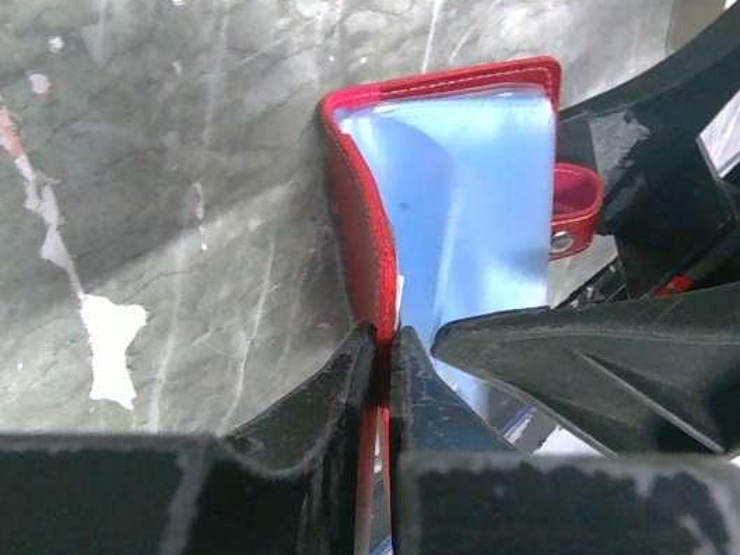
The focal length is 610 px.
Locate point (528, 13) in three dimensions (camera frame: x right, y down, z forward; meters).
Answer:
(0.062, -0.104, 0.231)

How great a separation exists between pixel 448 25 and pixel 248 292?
11.2 centimetres

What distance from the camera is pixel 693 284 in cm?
18.9

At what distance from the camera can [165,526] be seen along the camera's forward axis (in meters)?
0.033

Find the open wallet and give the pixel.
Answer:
(444, 222)

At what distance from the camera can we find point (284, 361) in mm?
215

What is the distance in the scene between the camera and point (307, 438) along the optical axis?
8.1 cm

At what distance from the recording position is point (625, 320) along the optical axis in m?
0.142

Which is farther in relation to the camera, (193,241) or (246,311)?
(246,311)

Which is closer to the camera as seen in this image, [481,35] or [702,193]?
[702,193]

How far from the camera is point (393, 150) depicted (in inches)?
7.00

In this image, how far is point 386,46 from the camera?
0.189 meters

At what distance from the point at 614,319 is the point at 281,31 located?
0.376 feet

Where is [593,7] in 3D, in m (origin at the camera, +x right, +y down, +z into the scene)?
(0.100, -0.121, 0.260)

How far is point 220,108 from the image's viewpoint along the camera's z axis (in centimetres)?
16.0

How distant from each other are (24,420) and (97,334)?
0.088 feet

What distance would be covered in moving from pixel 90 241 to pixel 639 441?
0.512 ft
